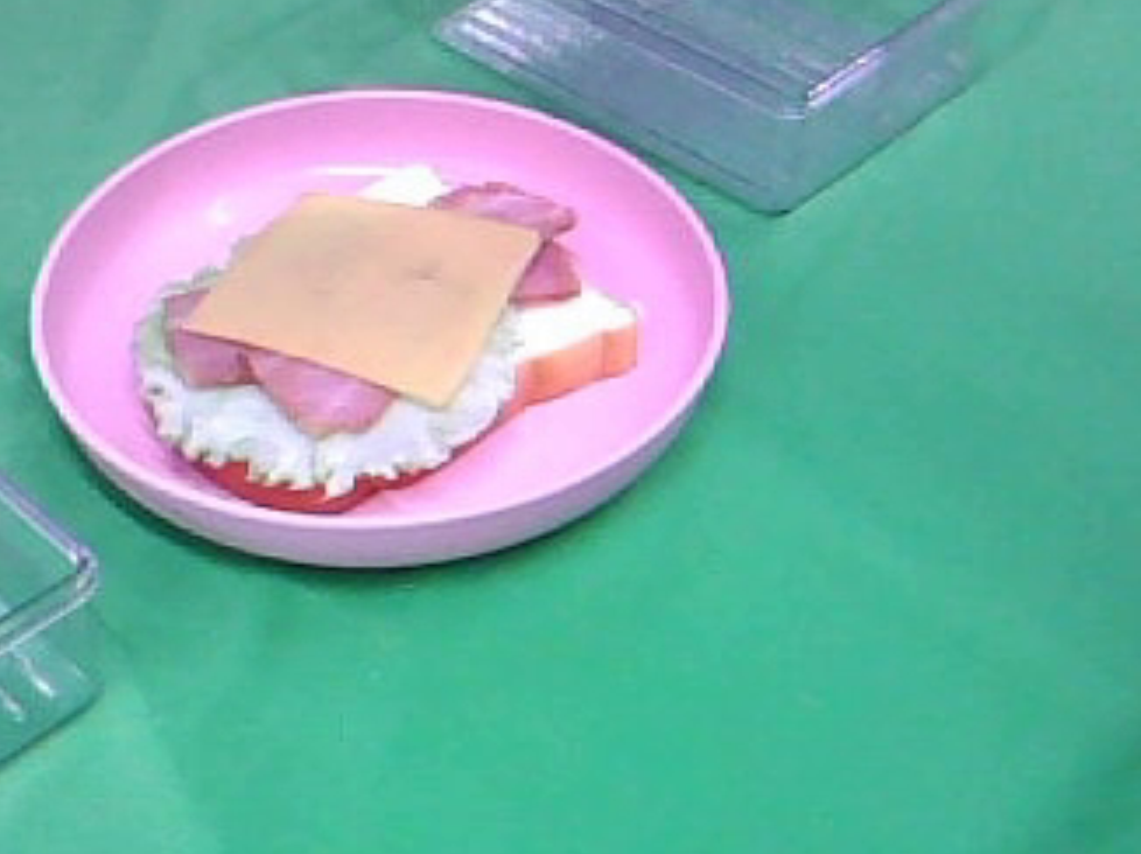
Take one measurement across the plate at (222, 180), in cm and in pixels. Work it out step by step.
Actual span ≈ 20.6 cm
Opposite edges: (33, 329), (722, 329)
Span in the image = 722 - 33 = 689 px
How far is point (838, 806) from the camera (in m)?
0.44
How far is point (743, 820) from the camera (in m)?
0.44
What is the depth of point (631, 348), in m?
0.53
